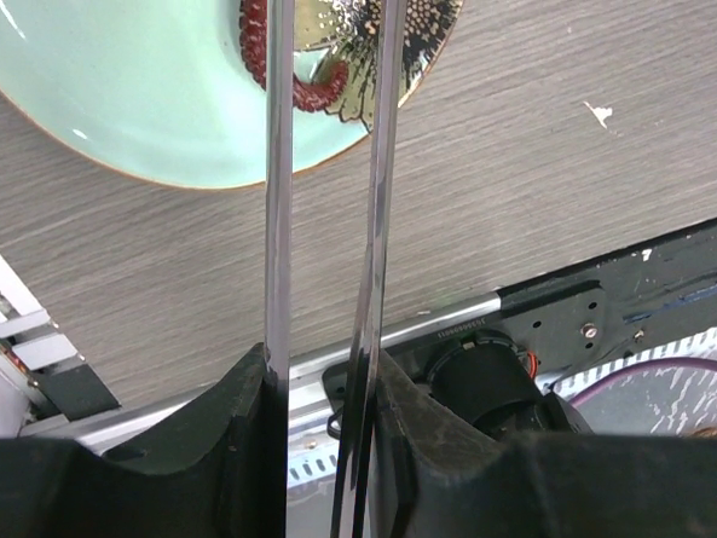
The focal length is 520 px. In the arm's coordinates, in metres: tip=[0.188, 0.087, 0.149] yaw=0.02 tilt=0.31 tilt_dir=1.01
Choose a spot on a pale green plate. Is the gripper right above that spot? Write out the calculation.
Pale green plate: pixel (120, 70)
Where the gripper would land: (272, 167)
Offset right in the image ≈ -0.060 m
Offset up in the image ≈ 0.052 m
Image right, in the arm's axes = (cos(yaw), sin(yaw)) = (cos(0.02), sin(0.02)) = (1.000, 0.020)
Image up, in the arm's axes = (-sin(yaw), cos(yaw)) = (-0.020, 1.000)
Move = offset right * image right + offset up * image up = -0.060 * (1.000, 0.020) + 0.052 * (-0.020, 1.000) = (-0.061, 0.051) m
Target = tip + move = (0.188, 0.087) + (-0.061, 0.051) = (0.127, 0.138) m
Length of the move = sqrt((-0.061)^2 + 0.051^2) = 0.080 m
Lined up (within 0.02 m)? 0.080 >= 0.02, so no
